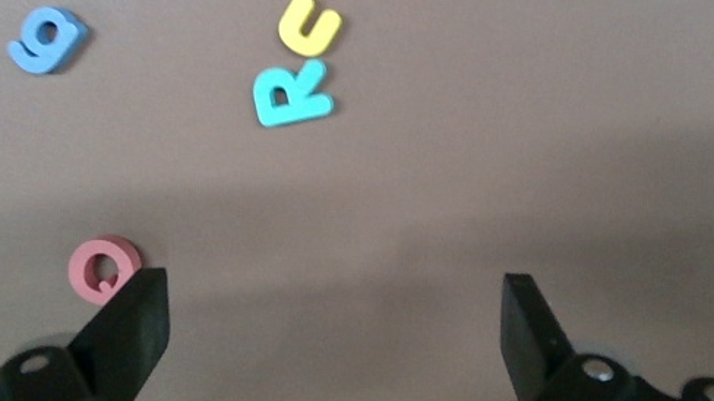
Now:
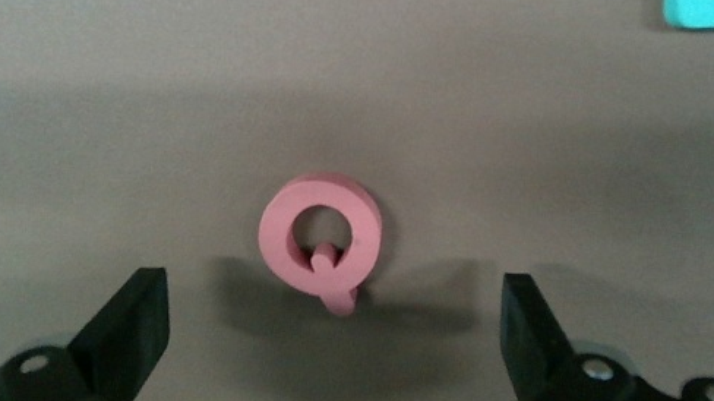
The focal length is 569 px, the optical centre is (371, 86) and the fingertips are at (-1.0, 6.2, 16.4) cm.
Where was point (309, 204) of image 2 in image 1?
[92, 254]
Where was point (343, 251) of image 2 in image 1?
[122, 278]
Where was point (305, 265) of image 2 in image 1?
[96, 289]
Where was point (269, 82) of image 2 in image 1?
[62, 189]
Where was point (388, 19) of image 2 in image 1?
[117, 144]
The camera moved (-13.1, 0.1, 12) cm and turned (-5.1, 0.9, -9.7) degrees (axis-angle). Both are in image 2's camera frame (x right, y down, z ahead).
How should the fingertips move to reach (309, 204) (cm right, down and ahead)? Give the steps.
In image 1: (92, 254)
Lens distortion: small
With the camera's turn undone = (92, 254) rotated by (5.1, -0.9, 9.7) degrees = (66, 152)
Disparity in x = 66 − 309 = -243 px
Pixels from centre = 66 − 371 = -305 px
Depth = (focal length × move right − pixels from centre × move ahead) / disparity = (569 × (-13.1) − (-305) × 12) / (-243) = (-7453.9 − (-3660)) / (-243) = -3793.9 / (-243) = 15.6 cm
Right of the camera = (x − centre x) × depth / focal length = (309 − 371) × 15.6 / 569 = -1.7 cm
Down from the camera = (y − centre y) × depth / focal length = (204 − 86) × 15.6 / 569 = 3.2 cm
Offset = (right, down, depth) − fingertips = (-1.7, 3.2, 15.6) − (-1.0, 6.2, 16.4) = (-0.7, -3.0, -0.8) cm
Would closing now pinch that exact spot? no
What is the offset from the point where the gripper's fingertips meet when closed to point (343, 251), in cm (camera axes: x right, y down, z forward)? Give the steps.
In image 1: (122, 278)
Lens distortion: small
With the camera's turn undone = (122, 278) rotated by (5.1, -0.9, 9.7) degrees = (93, 180)
Disparity in x = 93 − 343 = -250 px
Pixels from centre = 93 − 371 = -278 px
Depth = (focal length × move right − pixels from centre × move ahead) / disparity = (569 × (-13.1) − (-278) × 12) / (-250) = (-7453.9 − (-3336)) / (-250) = -4117.9 / (-250) = 16.5 cm
Right of the camera = (x − centre x) × depth / focal length = (343 − 371) × 16.5 / 569 = -0.8 cm
Down from the camera = (y − centre y) × depth / focal length = (251 − 86) × 16.5 / 569 = 4.8 cm
Offset = (right, down, depth) − fingertips = (-0.8, 4.8, 16.5) − (-1.0, 6.2, 16.4) = (0.2, -1.4, 0.1) cm
Would closing now pinch that exact spot? maybe
